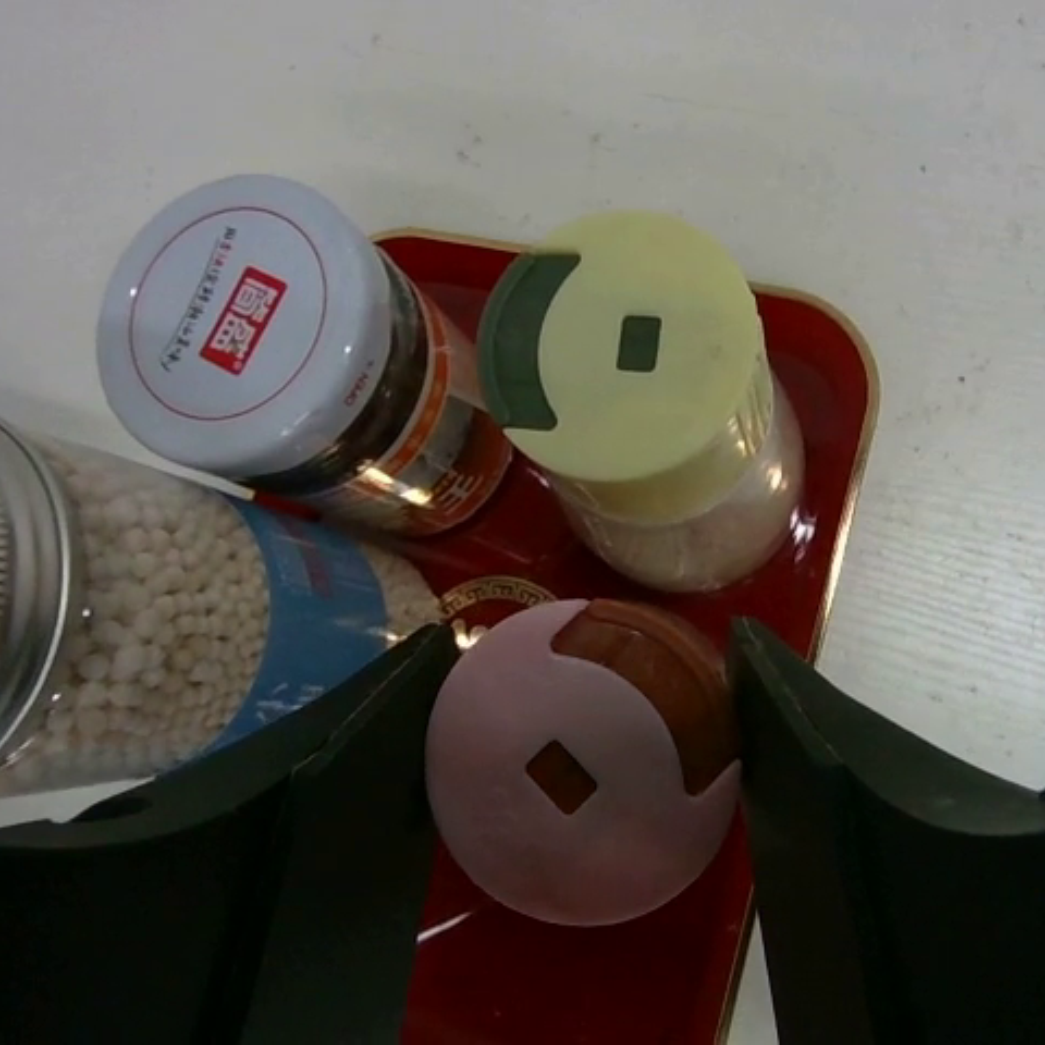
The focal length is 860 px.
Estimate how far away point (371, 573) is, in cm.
21.0
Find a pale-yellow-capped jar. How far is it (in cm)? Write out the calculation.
Location: (628, 379)
Opposite edges: (550, 476), (760, 324)
Size in the image = √((760 − 550)² + (476 − 324)²) = 259 px
Real size ≈ 4.0 cm
Depth = focal length × real size / size in the image = 860 × 4.0 / 259 = 13.3 cm
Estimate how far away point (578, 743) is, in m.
0.118
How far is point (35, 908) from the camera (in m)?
0.048
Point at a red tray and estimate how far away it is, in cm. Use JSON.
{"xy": [501, 978], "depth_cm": 22.9}
